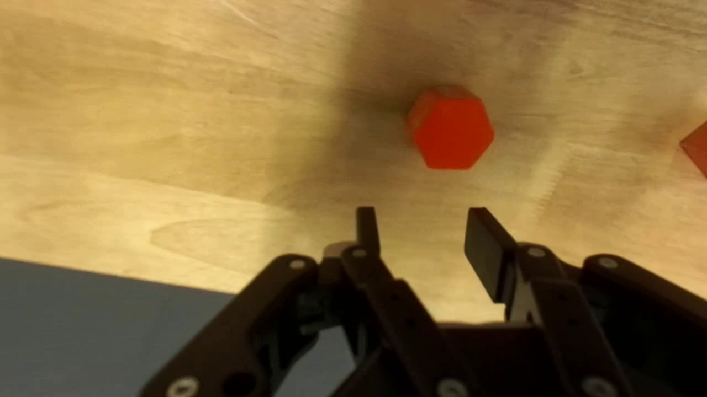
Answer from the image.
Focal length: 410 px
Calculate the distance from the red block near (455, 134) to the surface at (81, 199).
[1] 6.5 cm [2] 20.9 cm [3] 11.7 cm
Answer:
2
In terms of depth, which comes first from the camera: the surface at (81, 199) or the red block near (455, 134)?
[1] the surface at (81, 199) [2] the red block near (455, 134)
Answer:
2
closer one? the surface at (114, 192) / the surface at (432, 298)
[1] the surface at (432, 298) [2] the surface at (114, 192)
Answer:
2
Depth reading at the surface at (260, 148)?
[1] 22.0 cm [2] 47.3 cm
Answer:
1
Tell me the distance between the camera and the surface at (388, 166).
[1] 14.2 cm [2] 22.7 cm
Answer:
2
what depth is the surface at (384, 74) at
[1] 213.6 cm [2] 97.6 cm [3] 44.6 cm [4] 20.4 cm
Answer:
4
